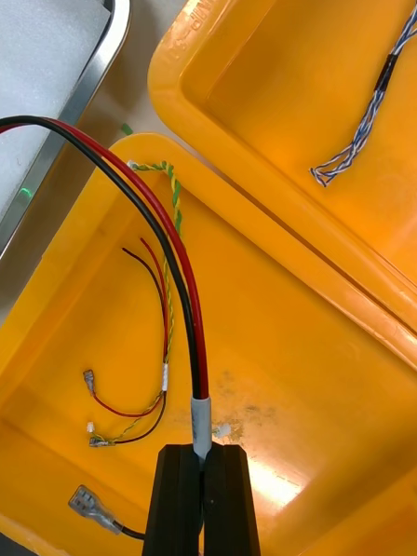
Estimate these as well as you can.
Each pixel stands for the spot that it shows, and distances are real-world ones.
**how far is it point (x=50, y=440) to point (x=91, y=217)
Roughly is fine.**
24 cm

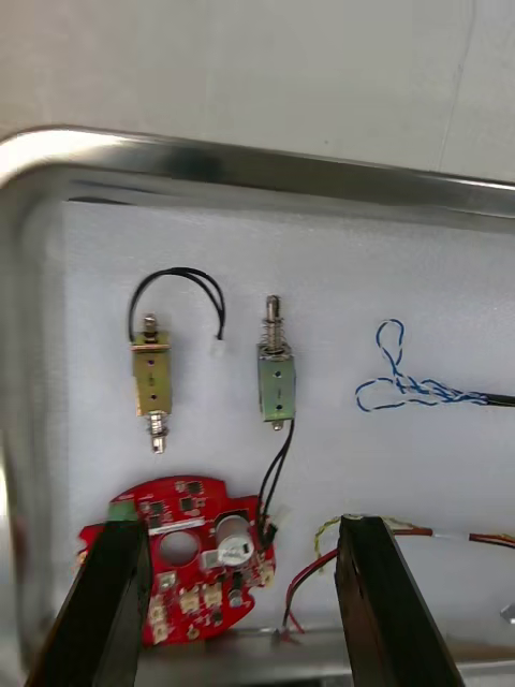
**how far is it the round red circuit board @ (x=193, y=559) to point (x=307, y=136)
Roughly is fine.**
20 cm

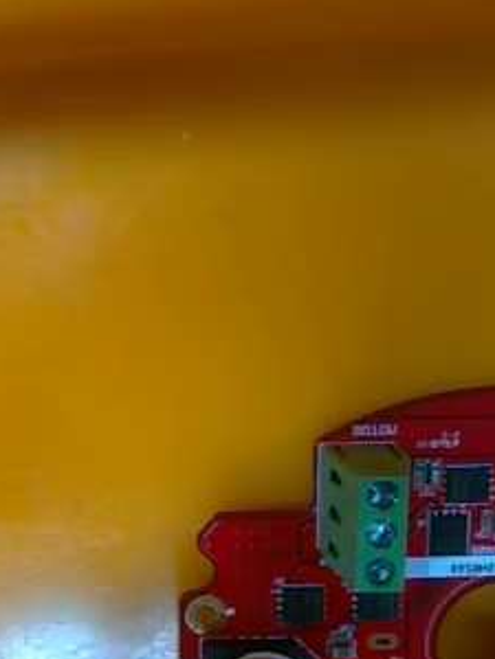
**how far is it point (x=493, y=359) to point (x=256, y=499)
Roughly is fine.**
4 cm

